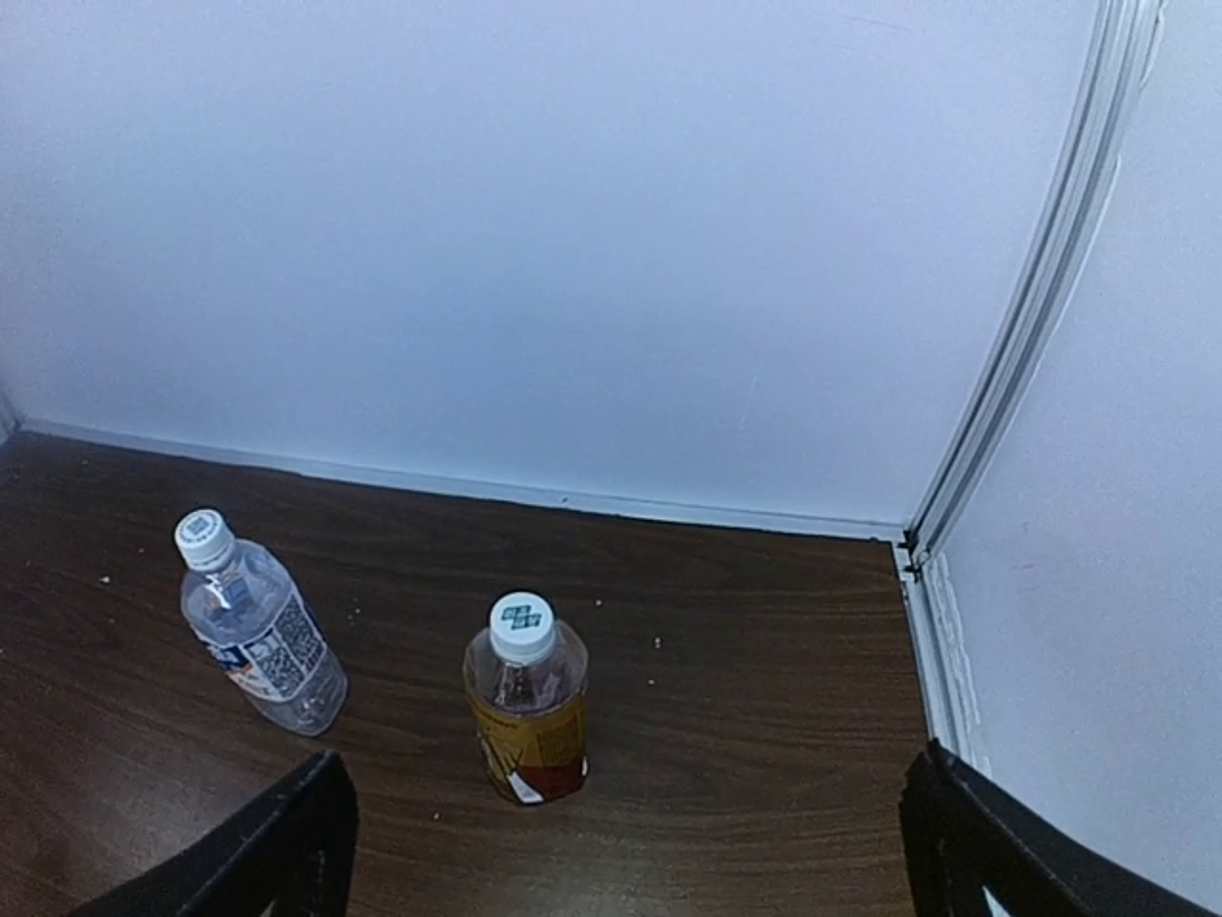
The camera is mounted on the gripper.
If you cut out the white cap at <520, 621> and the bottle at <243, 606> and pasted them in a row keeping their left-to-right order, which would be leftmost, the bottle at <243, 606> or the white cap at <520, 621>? the bottle
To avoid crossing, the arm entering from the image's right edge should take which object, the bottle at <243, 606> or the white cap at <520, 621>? the white cap
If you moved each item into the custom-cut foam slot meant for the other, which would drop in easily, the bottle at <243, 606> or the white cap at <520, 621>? the white cap
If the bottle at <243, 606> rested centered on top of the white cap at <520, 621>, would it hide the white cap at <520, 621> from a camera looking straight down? yes
